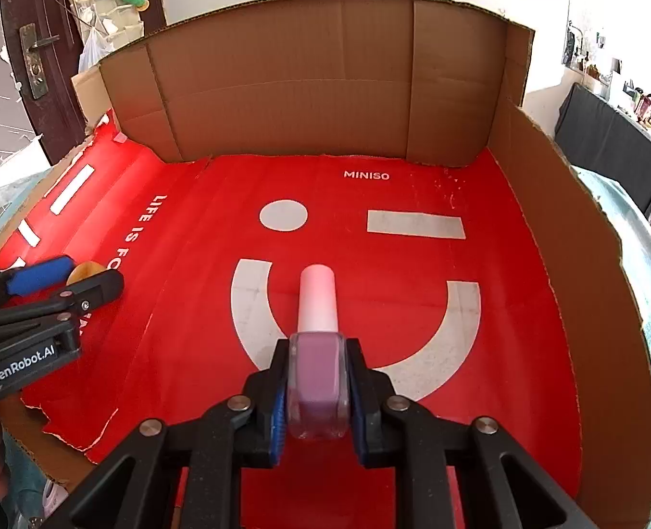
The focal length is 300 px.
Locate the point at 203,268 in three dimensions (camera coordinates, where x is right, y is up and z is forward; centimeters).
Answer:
(-7.3, -0.2, 16.6)

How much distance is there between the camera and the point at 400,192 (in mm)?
208

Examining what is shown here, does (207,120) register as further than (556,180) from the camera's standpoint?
Yes

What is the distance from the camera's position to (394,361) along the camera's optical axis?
0.129m

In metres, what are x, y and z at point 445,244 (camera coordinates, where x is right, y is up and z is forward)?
(0.076, 0.013, 0.175)

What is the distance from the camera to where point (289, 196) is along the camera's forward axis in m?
0.207

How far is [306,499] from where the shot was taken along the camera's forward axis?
3.50 inches

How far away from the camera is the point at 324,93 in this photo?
19.6cm

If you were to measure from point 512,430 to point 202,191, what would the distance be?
0.257 m

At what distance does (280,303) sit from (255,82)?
17.2 centimetres

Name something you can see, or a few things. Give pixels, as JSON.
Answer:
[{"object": "dark brown door", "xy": [34, 11]}, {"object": "dark-draped table", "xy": [618, 142]}, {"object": "metal handle plate", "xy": [34, 59]}]

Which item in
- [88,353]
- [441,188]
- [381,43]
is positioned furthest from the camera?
[441,188]

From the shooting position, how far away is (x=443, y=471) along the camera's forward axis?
47 millimetres

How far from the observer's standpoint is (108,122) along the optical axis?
0.203 metres

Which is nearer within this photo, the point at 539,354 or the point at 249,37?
the point at 539,354

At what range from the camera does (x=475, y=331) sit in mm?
134

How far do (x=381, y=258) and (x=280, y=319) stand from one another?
0.225 feet
